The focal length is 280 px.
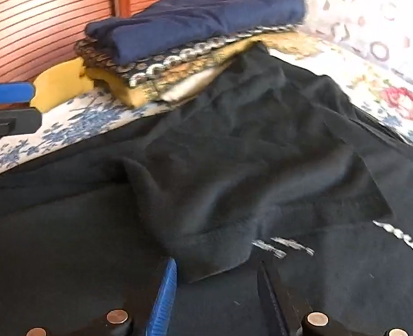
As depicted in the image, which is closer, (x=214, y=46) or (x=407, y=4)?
(x=214, y=46)

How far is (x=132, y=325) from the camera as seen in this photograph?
69 mm

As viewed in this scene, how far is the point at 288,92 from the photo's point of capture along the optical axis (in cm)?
27.6

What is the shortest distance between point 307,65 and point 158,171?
0.956 m

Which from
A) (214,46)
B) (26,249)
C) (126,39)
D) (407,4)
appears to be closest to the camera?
(26,249)

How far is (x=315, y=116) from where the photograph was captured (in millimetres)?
251

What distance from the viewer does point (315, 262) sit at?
146mm

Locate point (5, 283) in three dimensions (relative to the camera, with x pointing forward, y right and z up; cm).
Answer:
(12.9, -12.9, -6.9)

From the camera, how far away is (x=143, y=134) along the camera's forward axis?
0.222 meters

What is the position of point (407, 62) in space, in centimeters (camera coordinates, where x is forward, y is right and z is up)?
(141.6, 135.2, 76.0)

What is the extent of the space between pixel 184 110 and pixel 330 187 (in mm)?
138

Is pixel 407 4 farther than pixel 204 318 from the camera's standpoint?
Yes

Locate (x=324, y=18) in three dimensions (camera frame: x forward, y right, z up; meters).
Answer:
(1.730, 0.865, 1.154)

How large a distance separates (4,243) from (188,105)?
7.46 inches

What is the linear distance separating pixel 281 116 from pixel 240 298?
17.4 centimetres

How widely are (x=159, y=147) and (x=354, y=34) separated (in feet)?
6.652

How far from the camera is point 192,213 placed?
0.167m

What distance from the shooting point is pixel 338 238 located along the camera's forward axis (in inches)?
6.18

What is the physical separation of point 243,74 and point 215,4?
9.8cm

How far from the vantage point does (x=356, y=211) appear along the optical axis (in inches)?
6.77

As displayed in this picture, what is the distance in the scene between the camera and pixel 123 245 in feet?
0.505

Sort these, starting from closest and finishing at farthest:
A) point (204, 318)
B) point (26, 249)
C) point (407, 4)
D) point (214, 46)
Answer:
point (204, 318), point (26, 249), point (214, 46), point (407, 4)
